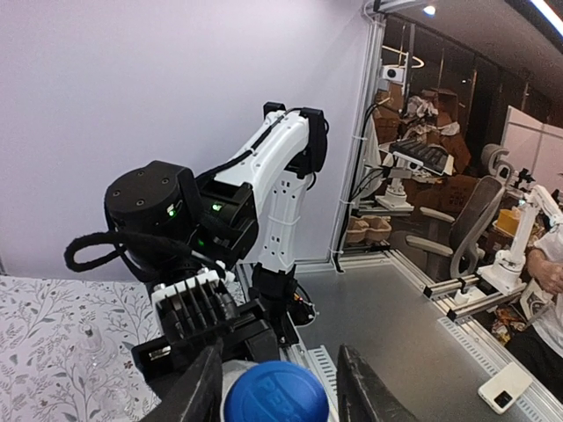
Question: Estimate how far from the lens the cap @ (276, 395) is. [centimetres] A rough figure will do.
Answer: 7

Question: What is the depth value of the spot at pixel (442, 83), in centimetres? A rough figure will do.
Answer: 364

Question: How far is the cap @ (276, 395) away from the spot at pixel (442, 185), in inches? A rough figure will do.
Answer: 158

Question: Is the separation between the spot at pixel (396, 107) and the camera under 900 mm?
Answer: Yes

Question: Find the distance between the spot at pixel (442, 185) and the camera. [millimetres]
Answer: 3472

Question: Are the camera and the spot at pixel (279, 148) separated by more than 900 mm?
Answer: No

